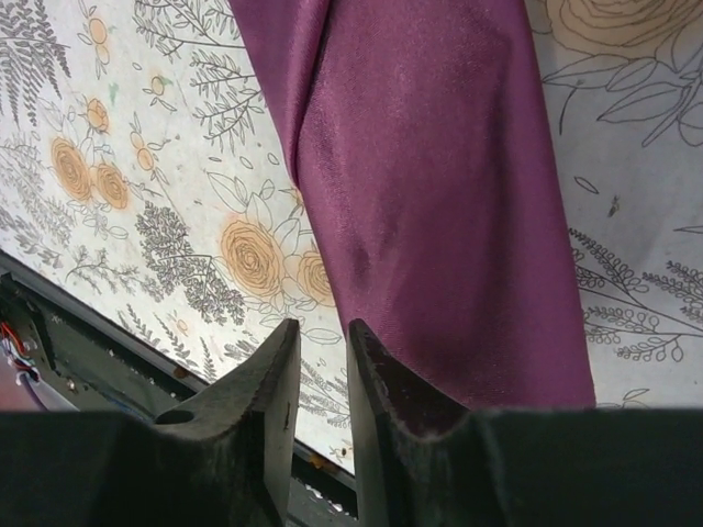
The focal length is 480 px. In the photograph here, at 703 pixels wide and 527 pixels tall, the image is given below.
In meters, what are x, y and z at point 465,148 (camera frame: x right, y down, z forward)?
(0.032, -0.032, 0.136)

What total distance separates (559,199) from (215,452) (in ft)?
0.394

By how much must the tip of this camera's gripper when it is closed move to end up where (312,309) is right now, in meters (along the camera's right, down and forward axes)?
(-0.009, 0.001, 0.066)

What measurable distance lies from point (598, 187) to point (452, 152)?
40 millimetres

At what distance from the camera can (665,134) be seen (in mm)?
120

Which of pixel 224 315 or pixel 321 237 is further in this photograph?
pixel 224 315

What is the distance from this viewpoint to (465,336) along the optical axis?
15.5 cm

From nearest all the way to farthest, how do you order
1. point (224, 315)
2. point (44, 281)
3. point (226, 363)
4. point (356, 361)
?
point (356, 361), point (224, 315), point (226, 363), point (44, 281)

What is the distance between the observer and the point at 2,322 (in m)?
0.452

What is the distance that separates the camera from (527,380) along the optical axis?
149mm

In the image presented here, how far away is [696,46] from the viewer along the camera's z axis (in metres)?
0.111

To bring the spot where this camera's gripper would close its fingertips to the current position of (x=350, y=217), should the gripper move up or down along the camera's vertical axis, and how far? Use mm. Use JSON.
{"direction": "up", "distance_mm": 36}

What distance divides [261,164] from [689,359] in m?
0.160

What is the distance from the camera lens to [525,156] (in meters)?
0.130

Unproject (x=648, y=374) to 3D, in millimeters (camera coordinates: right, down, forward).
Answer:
(90, 34, 147)

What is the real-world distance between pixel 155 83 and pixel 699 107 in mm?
199

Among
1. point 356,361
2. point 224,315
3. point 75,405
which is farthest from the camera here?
point 75,405

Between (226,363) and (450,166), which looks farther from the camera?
(226,363)

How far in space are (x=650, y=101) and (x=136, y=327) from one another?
0.310 metres

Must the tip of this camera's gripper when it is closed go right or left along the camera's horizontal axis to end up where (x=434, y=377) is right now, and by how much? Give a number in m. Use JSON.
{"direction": "right", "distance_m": 0.037}

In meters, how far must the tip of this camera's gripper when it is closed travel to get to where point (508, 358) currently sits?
0.059

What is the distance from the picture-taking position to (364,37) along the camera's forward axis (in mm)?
138

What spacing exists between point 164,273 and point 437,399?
0.739 ft

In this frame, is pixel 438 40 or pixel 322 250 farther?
pixel 322 250

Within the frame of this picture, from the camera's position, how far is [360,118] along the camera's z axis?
148 mm

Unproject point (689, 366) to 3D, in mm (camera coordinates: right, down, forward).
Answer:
(97, 29, 140)

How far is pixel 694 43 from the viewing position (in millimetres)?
110
